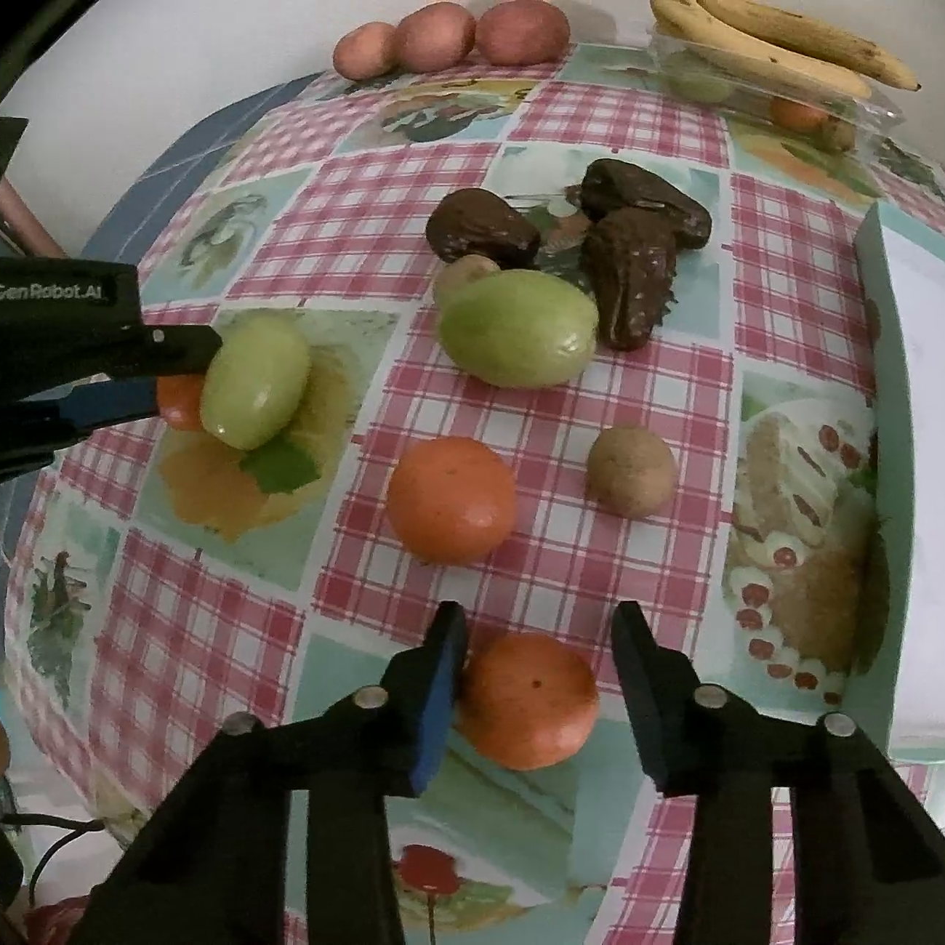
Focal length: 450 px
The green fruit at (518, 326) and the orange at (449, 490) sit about 5 cm from each other.
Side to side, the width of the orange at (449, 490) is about 3 cm.
